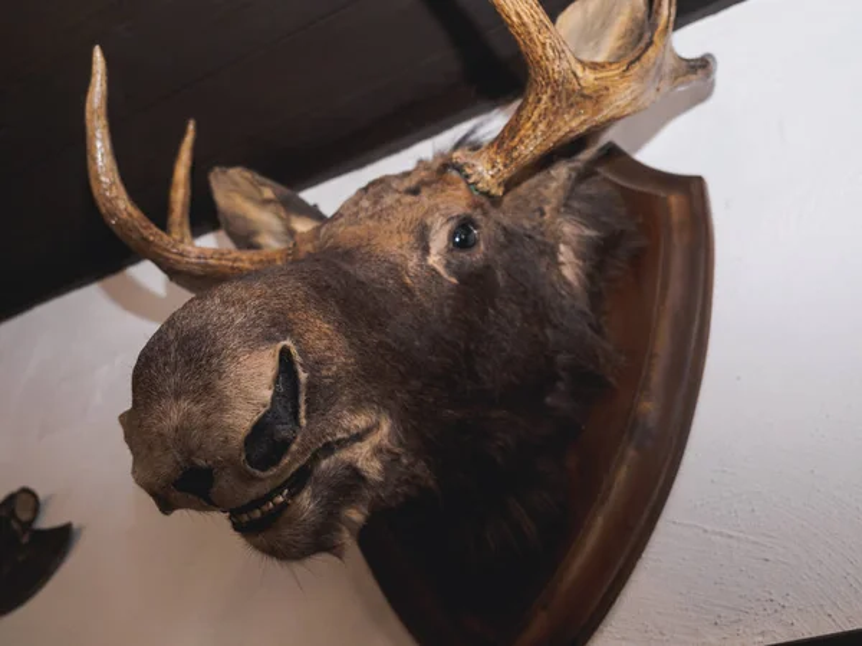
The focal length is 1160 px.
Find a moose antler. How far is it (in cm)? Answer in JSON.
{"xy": [134, 218], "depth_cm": 135.6}
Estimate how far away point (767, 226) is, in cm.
127.9
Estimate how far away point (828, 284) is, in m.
1.22
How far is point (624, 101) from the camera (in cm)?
121.0
